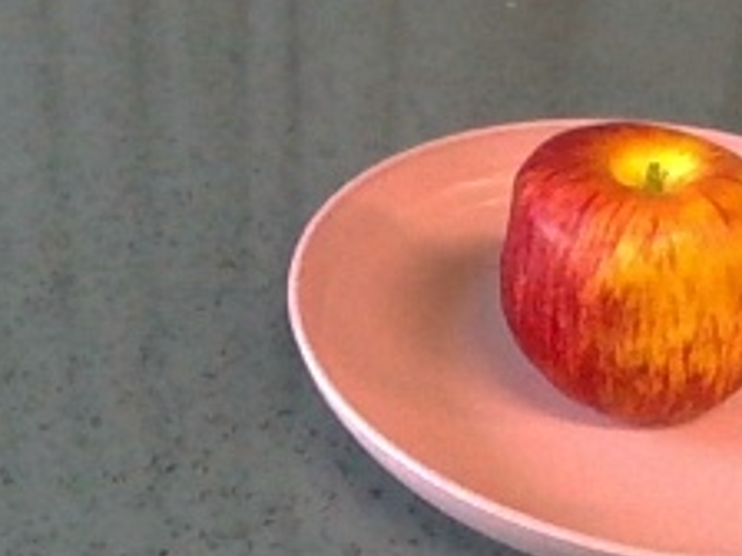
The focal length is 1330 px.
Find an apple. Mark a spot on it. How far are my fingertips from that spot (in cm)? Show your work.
Where the fingertips would meet: pixel (455, 466), depth: about 10.2 cm
Apple: pixel (647, 249), depth: about 29.7 cm
Ahead = object depth - fingertip depth = 29.7 - 10.2 = 19.5 cm
Right of the fingertips: about 6.0 cm
Down from the fingertips: about -0.7 cm
Total distance = sqrt(ahead^2 + right^2 + down^2) = sqrt(19.5^2 + 6.0^2 + (-0.7)^2) = 20.4 cm
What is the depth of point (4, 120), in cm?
48.4
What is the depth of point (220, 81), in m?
0.52
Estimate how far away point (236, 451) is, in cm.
32.5
